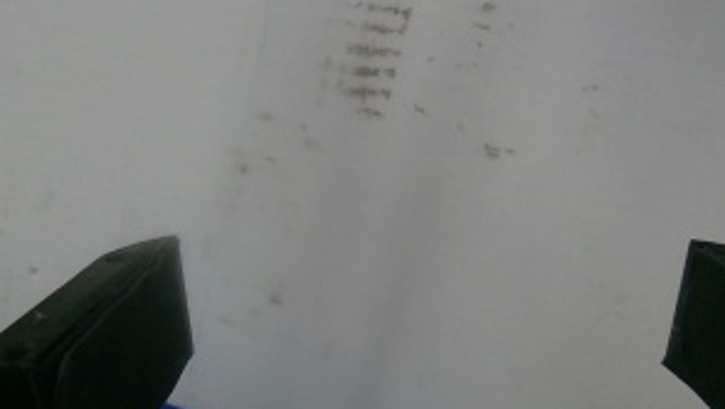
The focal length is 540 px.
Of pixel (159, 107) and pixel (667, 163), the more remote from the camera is pixel (159, 107).
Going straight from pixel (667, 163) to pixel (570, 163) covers 4.7 cm.
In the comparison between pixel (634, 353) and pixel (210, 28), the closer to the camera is pixel (634, 353).
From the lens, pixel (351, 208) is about 29.5 cm away.
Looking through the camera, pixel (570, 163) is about 27.6 cm away.
